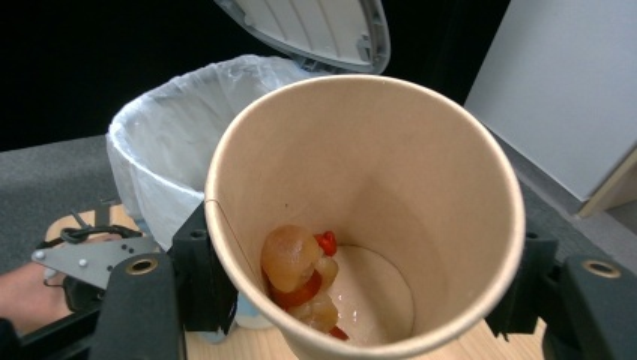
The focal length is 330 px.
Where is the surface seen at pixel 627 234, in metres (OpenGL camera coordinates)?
(1.247, -0.217, -1.301)

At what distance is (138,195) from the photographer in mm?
237

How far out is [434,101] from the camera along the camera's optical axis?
0.297 feet

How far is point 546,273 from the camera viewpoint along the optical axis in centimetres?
7.1

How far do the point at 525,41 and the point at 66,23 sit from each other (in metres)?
1.70

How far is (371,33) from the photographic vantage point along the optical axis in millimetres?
237

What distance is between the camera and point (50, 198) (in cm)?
131.7

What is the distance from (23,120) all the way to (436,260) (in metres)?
1.51

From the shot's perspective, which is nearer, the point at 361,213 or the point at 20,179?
the point at 361,213

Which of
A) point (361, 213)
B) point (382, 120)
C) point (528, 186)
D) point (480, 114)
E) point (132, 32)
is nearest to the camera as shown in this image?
point (382, 120)

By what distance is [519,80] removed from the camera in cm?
145.5

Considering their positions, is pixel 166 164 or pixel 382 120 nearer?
pixel 382 120

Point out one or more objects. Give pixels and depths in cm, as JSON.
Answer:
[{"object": "cup", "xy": [419, 173], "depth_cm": 11.1}]

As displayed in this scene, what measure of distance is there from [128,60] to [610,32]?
165.9cm

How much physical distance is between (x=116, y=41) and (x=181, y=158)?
97.0 centimetres

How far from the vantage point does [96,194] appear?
1.34 m

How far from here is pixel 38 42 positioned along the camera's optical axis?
99.5cm

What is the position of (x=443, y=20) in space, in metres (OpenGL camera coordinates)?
(0.513, 0.649, -1.307)
